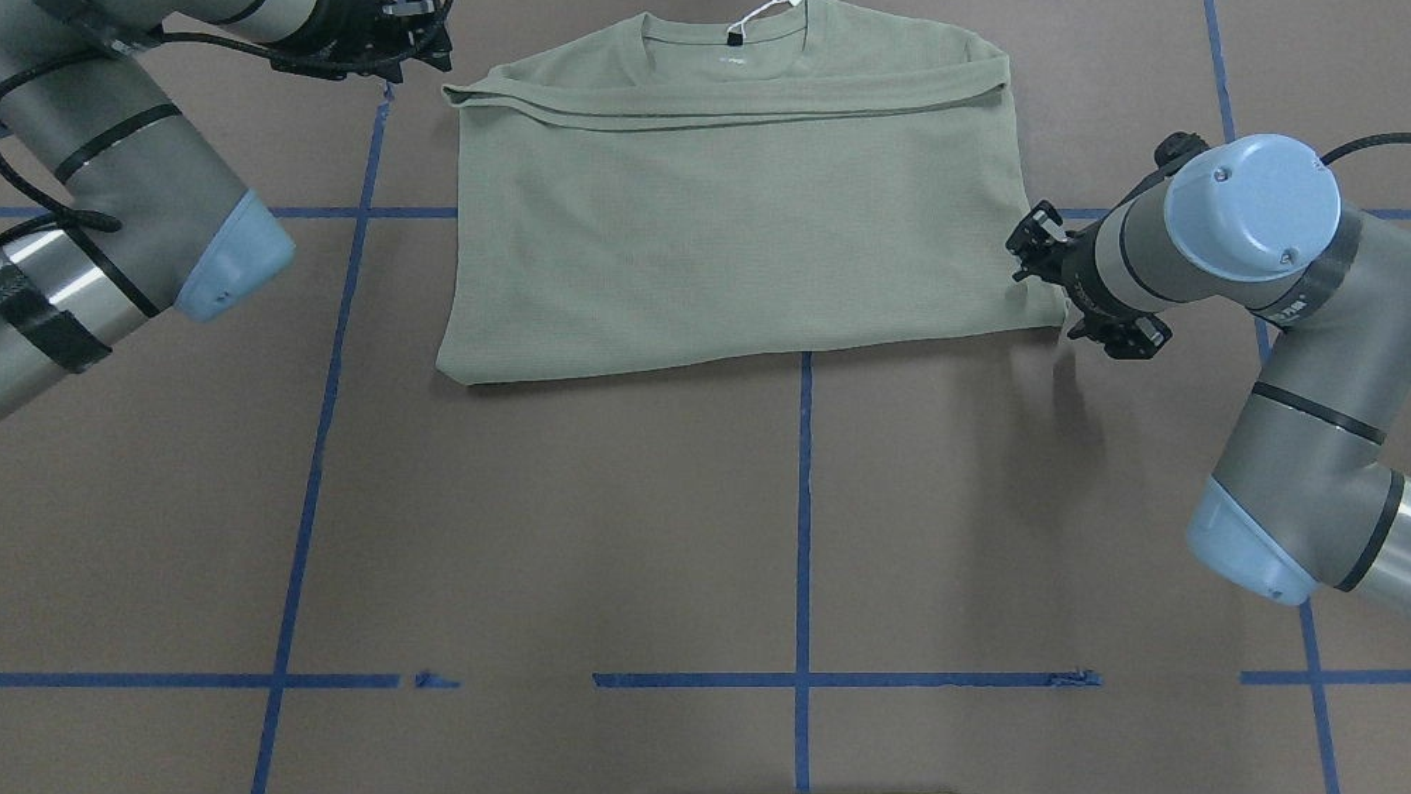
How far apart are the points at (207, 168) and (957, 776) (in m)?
0.65
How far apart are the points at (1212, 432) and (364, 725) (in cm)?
70.9
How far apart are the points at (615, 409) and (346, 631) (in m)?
0.26
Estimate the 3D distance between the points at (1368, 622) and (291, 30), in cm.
88.7
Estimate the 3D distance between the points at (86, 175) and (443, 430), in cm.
33.7
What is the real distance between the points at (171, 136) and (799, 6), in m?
0.58
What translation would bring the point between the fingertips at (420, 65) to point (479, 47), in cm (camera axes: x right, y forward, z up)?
-0.2, 14.2, 5.6
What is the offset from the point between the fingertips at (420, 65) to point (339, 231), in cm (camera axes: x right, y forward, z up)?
-10.4, 7.3, -13.0
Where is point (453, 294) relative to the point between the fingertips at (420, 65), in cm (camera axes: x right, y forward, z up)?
1.0, 4.3, -18.7
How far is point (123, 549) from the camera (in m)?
0.79
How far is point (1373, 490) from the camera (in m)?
0.54
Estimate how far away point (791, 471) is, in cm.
81.6
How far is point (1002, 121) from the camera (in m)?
0.92
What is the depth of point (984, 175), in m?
0.89
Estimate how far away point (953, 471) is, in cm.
81.7
